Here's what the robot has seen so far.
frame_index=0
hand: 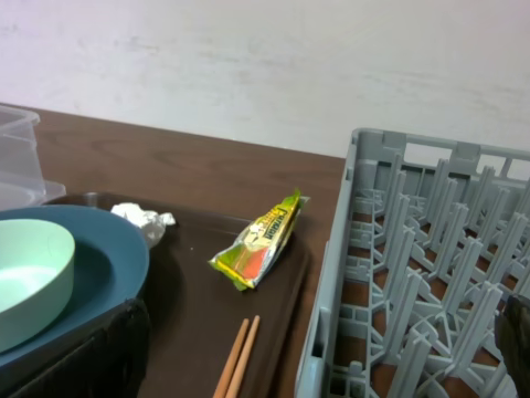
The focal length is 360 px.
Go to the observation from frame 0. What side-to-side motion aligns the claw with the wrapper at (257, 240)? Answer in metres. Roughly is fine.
left: 0.06
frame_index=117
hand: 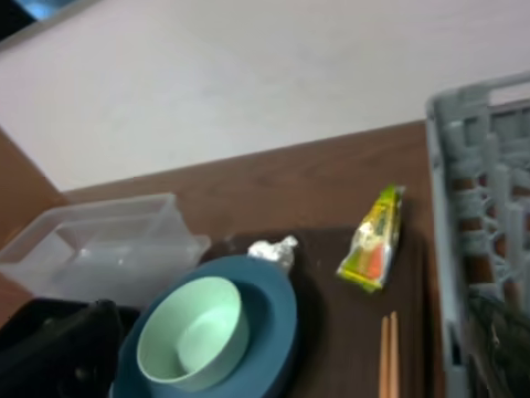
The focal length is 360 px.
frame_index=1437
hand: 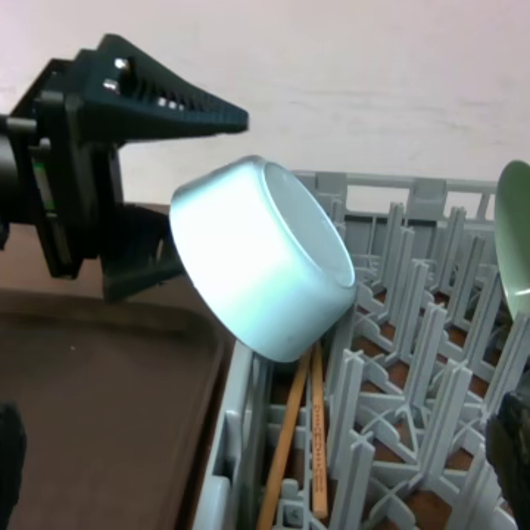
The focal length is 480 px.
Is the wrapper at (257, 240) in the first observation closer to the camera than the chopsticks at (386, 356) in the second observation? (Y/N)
N.
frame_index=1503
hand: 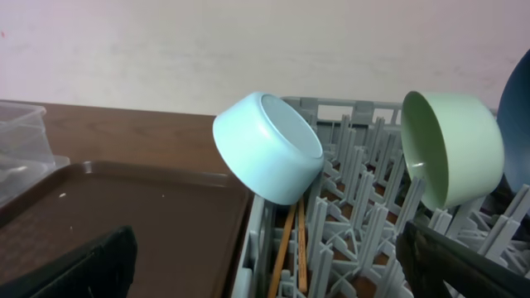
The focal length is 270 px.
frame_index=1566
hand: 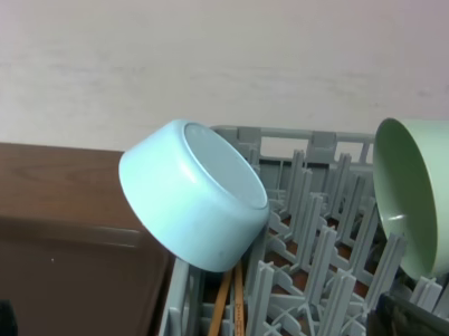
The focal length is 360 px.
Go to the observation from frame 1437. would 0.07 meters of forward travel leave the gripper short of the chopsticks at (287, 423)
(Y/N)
Y.
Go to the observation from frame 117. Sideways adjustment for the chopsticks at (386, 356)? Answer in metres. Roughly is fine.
right: 0.08
